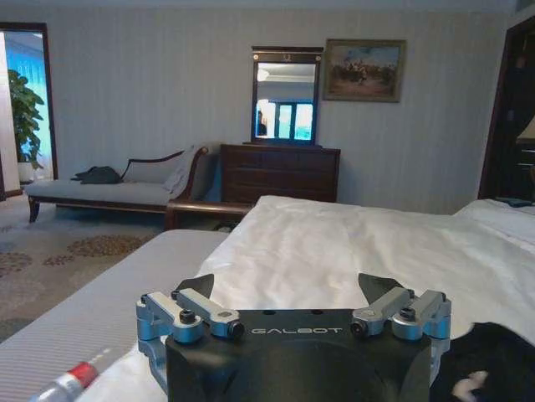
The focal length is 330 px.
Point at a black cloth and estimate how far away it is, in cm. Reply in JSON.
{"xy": [99, 175], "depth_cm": 346.0}
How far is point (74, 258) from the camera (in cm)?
241.8
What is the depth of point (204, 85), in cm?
352.1
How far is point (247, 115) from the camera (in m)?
3.535
